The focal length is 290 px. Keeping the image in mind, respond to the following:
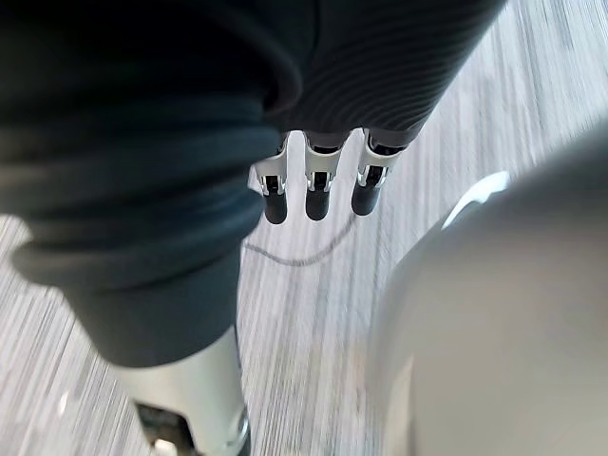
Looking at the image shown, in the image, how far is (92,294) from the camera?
2.08 inches

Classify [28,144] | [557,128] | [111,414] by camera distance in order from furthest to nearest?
[111,414]
[557,128]
[28,144]

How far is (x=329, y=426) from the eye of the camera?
1.775ft

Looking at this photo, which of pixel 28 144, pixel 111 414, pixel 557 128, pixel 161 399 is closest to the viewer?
pixel 28 144

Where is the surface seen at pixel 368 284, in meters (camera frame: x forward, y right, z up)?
(0.594, 0.148, -0.093)

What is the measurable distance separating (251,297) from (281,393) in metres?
0.217

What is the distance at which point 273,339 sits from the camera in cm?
63.5

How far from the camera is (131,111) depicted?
0.042 meters

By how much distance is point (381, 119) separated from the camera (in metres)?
0.080

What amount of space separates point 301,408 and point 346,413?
8.9 cm

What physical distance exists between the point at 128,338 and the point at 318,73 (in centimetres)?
6.8

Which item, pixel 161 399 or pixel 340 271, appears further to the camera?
pixel 340 271

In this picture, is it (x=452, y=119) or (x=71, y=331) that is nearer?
(x=452, y=119)

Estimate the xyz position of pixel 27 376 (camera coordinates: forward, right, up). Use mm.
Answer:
(790, -756, -384)

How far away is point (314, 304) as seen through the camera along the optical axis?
62.7 centimetres

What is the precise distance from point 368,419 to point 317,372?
0.392 feet

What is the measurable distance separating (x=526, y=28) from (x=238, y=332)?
3.143 feet

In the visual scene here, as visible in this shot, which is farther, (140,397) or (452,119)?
(452,119)

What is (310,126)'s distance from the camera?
0.262 ft

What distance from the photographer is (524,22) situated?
2.102ft

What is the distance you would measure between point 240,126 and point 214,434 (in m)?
0.076

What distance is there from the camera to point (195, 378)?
0.066 meters

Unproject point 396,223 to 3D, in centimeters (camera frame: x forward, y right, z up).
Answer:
(60.0, 20.9, 3.3)
